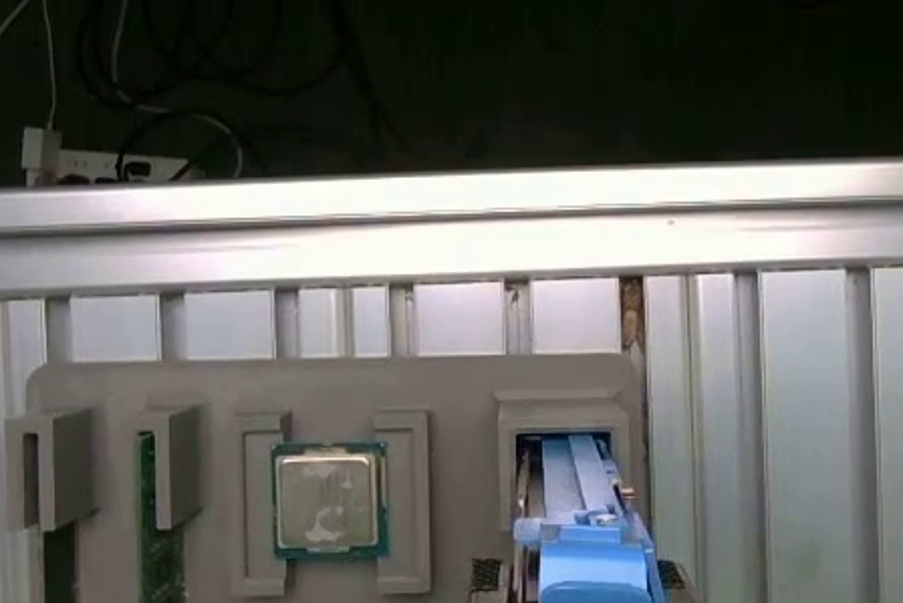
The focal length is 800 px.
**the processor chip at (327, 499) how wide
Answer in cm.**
3.6 centimetres

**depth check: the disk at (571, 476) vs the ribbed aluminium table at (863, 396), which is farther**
the ribbed aluminium table

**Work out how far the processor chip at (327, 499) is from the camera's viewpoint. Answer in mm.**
254 millimetres

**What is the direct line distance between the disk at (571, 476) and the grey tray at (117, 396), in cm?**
16.5 centimetres

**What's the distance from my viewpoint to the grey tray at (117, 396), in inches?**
10.4 inches

